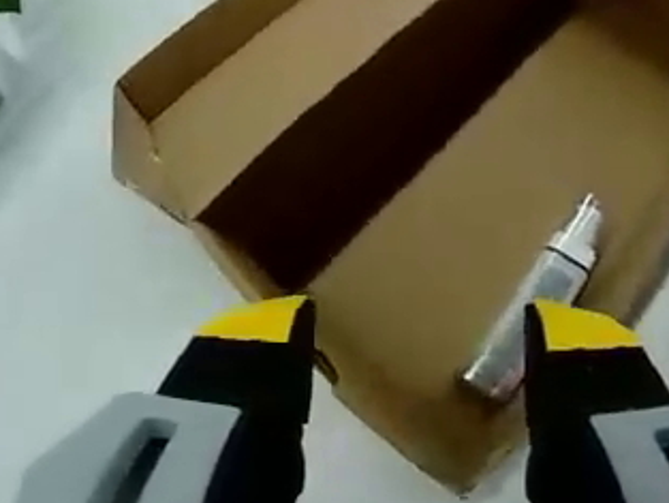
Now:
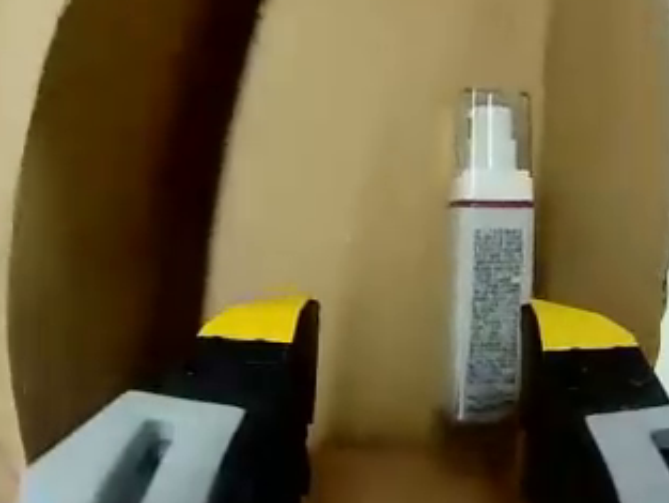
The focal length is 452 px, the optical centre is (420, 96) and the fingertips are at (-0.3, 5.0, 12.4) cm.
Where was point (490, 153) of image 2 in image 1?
[579, 231]
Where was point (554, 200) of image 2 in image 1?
[604, 283]
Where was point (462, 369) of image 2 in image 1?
[491, 343]
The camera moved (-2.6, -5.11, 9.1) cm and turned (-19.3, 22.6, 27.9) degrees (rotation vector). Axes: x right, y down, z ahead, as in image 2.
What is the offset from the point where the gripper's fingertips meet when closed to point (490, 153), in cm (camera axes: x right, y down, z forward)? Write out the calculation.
Same point in image 1: (579, 231)
Lens distortion: significant, but it mostly cancels in the depth
With the camera's turn undone = (579, 231) rotated by (19.3, -22.6, -27.9) degrees = (403, 35)
Shift in y = 35 - 153 = -118 px
Pixels from centre = 35 - 96 = -61 px
Depth = (focal length * move down - pixels from centre * move ahead) / shift = (452 * (-5.11) - (-61) * 9.1) / (-118) = (-2309.72 - (-555.1)) / (-118) = -1754.62 / (-118) = 14.9 cm
Right of the camera = (x - centre x) * depth / focal length = (490 - 420) * 14.9 / 452 = 2.3 cm
Down from the camera = (y - centre y) * depth / focal length = (153 - 96) * 14.9 / 452 = 1.9 cm
From the fingertips = (right, down, depth) - fingertips = (2.3, 1.9, 14.9) - (-0.3, 5.0, 12.4) = (2.6, -3.1, 2.5) cm
If I closed now, would that point be between the fingertips? no
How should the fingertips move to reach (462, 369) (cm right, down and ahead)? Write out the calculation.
Same point in image 1: (491, 343)
Lens distortion: significant, but it mostly cancels in the depth
With the camera's turn undone = (491, 343) rotated by (19.3, -22.6, -27.9) degrees = (379, 159)
Shift in y = 159 - 369 = -210 px
Pixels from centre = 159 - 96 = 63 px
Depth = (focal length * move down - pixels from centre * move ahead) / shift = (452 * (-5.11) - 63 * 9.1) / (-210) = (-2309.72 - 573.3) / (-210) = -2883.02 / (-210) = 13.7 cm
Right of the camera ≈ 1.5 cm
Down from the camera ≈ 9.5 cm
From the fingertips = (right, down, depth) - fingertips = (1.5, 9.5, 13.7) - (-0.3, 5.0, 12.4) = (1.8, 4.5, 1.3) cm
If I closed now, would that point be between the fingertips? no
